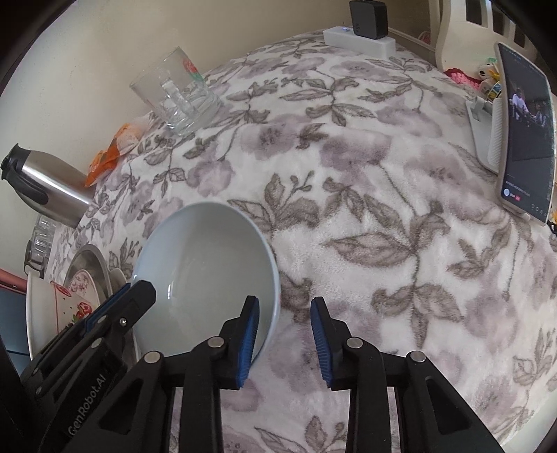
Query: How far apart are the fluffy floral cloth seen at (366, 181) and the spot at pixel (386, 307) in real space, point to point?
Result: 93 millimeters
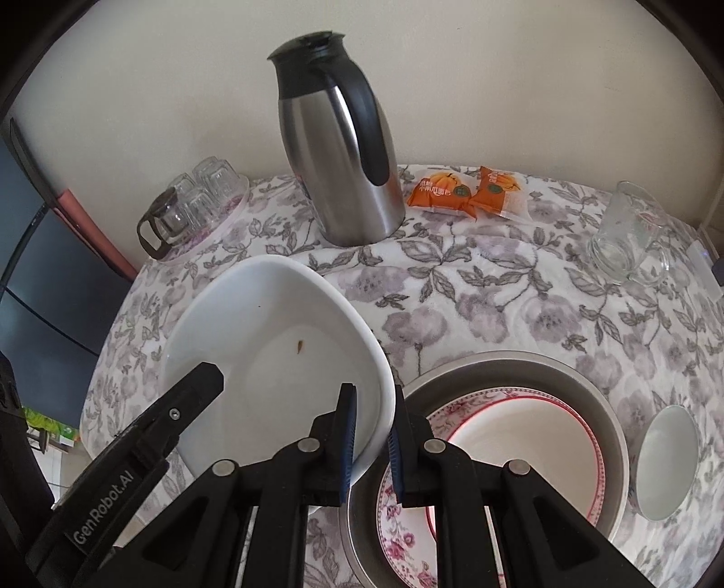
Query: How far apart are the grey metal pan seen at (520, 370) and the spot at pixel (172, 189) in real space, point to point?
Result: 655 millimeters
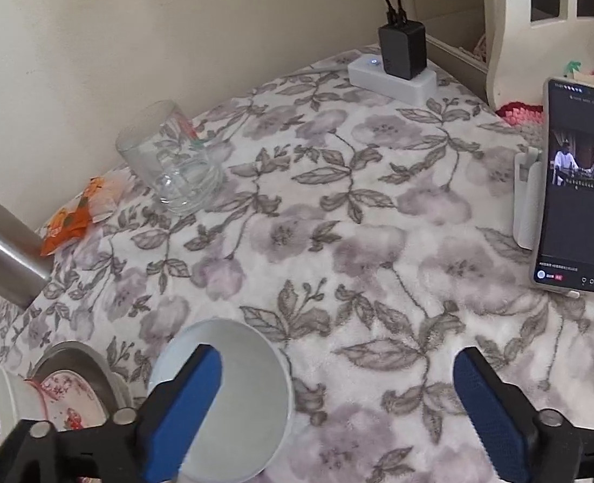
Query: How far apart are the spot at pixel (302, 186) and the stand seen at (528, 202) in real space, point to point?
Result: 215 millimeters
